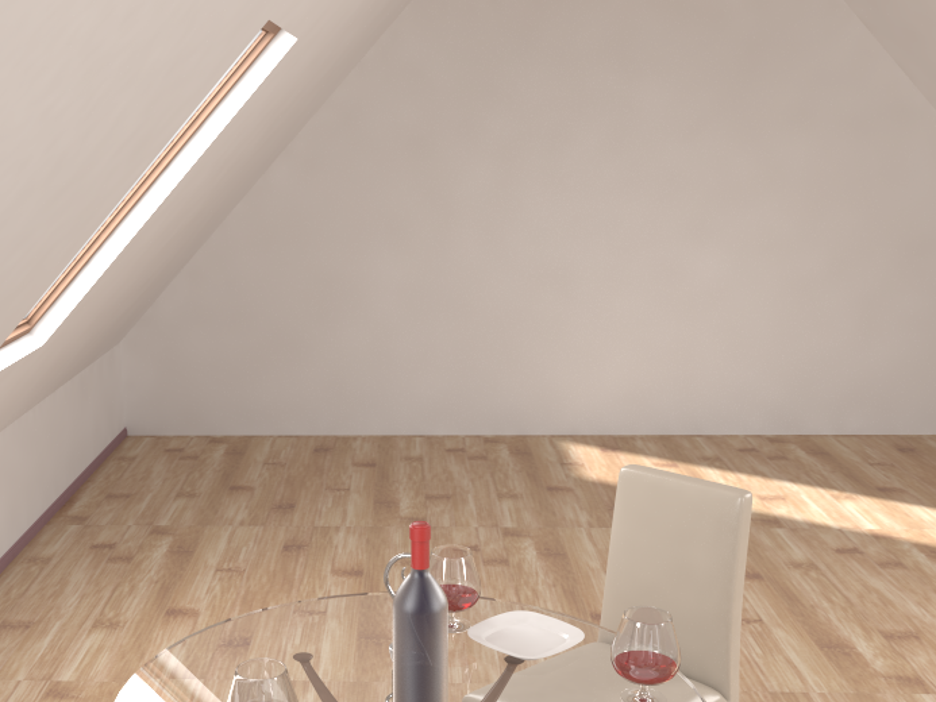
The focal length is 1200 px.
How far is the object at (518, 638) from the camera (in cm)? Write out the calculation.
Opposite edges: (468, 629), (584, 636)
Real size ~ 26.1 cm
Size in the image = sqrt((584 - 468)**2 + (636 - 629)**2) = 116 px
Depth = focal length * real size / size in the image = 1200 * 26.1 / 116 = 270.0 cm
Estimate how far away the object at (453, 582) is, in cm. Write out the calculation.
Opposite edges: (439, 546), (465, 629)
Real size ~ 20.3 cm
Size in the image = sqrt((465 - 439)**2 + (629 - 546)**2) = 87 px
Depth = focal length * real size / size in the image = 1200 * 20.3 / 87 = 280.0 cm
